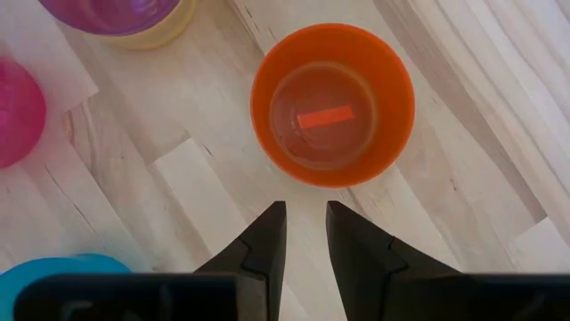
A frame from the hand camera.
Question: Is it the orange bowl near <331, 102> or point <320, 28> that's farther from the camera? Answer in JSON.
Answer: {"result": "orange bowl near <331, 102>"}

Question: 50 cm: is the yellow bowl near <165, 36> farther than that from the camera? Answer in JSON.
Answer: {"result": false}

Question: From the camera, how far is point <468, 86>? [cm] Answer in JSON.
Answer: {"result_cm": 26.1}

Question: So how far away from us is point <201, 91> in this picture? [cm] Answer in JSON.
Answer: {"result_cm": 25.4}

Question: How far does point <288, 276> lie from the point of view of this shot? [cm] Answer in JSON.
Answer: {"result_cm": 25.2}

Question: How far is point <148, 127> from where the picture was taken? [cm] Answer in JSON.
Answer: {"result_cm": 25.2}

Question: Looking at this photo, what's the depth of point <256, 37>? [cm] Answer in JSON.
Answer: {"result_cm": 25.7}

